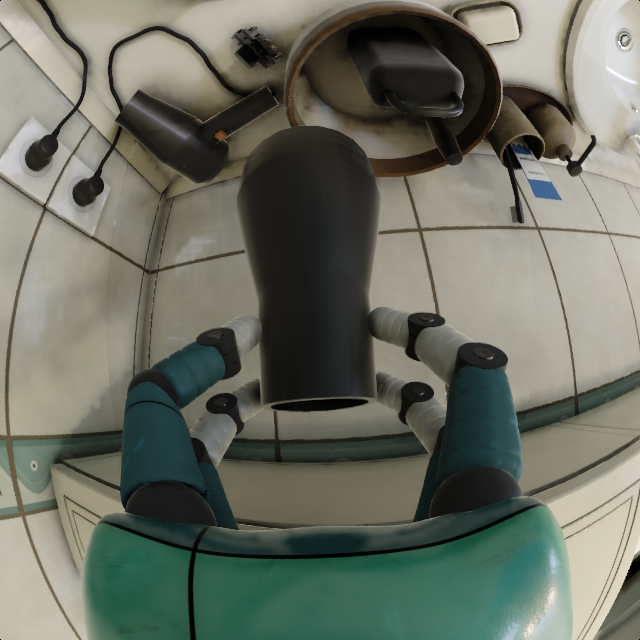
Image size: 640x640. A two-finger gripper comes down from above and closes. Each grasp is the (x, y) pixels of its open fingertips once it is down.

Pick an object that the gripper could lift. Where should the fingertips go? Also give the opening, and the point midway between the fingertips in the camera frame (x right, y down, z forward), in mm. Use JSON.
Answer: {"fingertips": [[235, 61], [281, 33]], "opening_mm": 64, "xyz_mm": [-70, -306, 189]}

